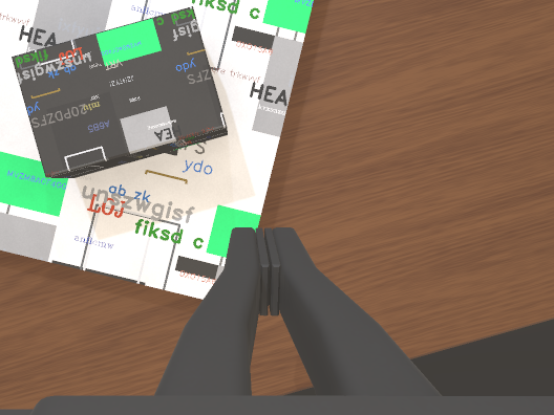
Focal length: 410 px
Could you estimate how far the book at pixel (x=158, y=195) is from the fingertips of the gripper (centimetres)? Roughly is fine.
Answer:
7
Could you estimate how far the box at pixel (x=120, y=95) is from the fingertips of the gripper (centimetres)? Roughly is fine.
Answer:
8
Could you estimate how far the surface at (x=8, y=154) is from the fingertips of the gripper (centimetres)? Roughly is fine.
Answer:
13
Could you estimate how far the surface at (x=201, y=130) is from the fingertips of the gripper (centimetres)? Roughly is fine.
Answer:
5
